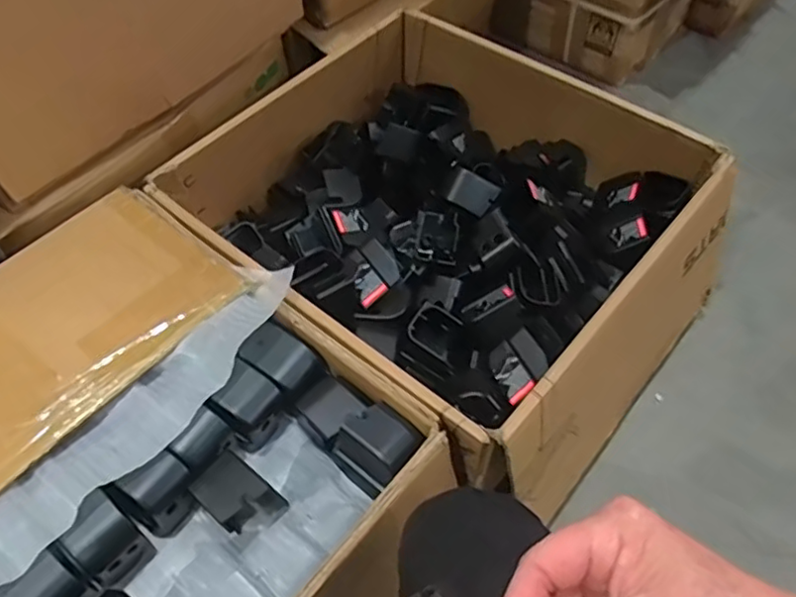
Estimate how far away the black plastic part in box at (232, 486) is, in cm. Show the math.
Opposite edges: (207, 468), (267, 525)
Real span: about 7.9 cm
Apparent span = sqrt((267 - 207)^2 + (525 - 468)^2) = 83 px
Focal length: about 630 px
Depth = focal length * real span / apparent span = 630 * 7.9 / 83 = 60.0 cm
